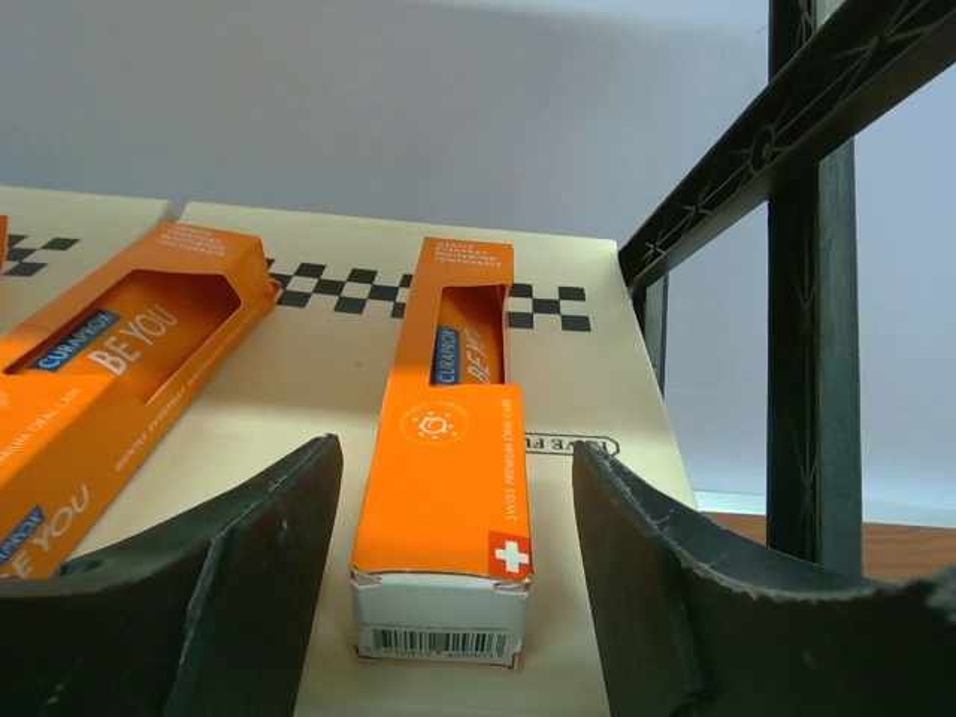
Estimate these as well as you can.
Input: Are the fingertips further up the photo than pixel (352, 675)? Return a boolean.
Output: true
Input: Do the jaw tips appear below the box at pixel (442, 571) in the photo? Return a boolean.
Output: false
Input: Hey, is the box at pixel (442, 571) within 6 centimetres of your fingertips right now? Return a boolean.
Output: true
